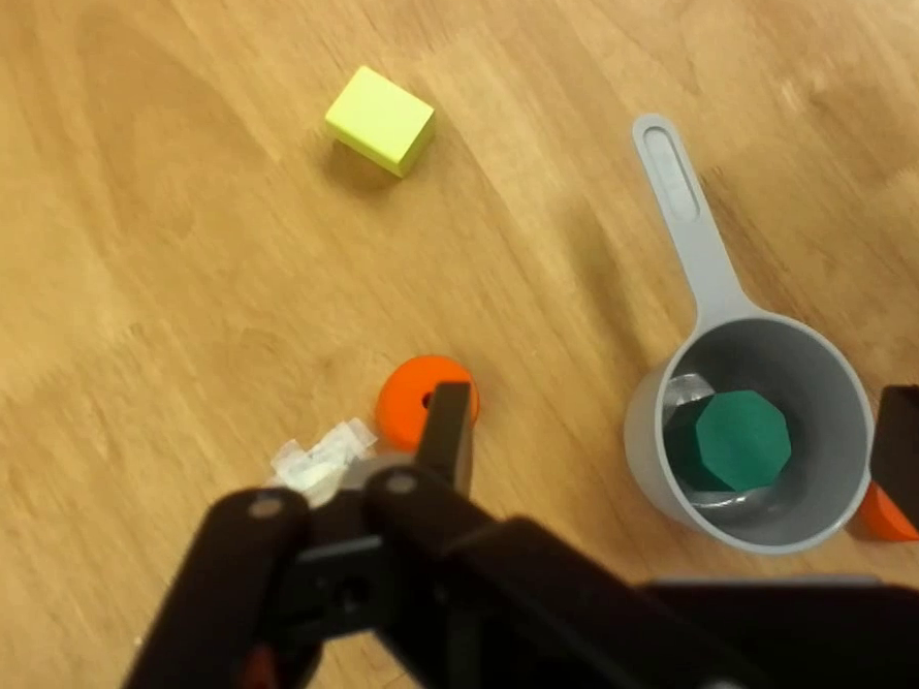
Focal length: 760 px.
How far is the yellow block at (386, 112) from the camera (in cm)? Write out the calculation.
True size ≈ 3.2 cm
Endpoints: (360, 154), (402, 88)
Size in pixels = √((402 − 360)² + (154 − 88)²) = 78 px
Depth = focal length × true size / size in pixels = 760 × 3.2 / 78 = 31.2 cm
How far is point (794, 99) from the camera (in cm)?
37.4
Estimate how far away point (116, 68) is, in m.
0.311
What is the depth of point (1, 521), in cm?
27.0
